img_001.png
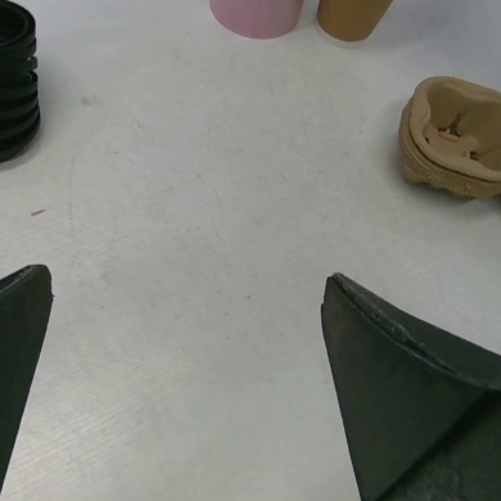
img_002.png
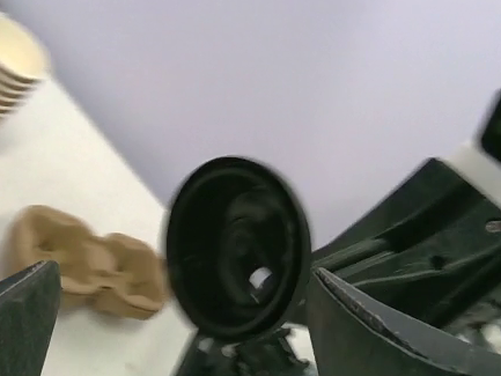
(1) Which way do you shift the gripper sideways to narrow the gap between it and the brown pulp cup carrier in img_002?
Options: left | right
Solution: left
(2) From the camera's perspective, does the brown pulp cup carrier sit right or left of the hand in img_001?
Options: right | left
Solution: right
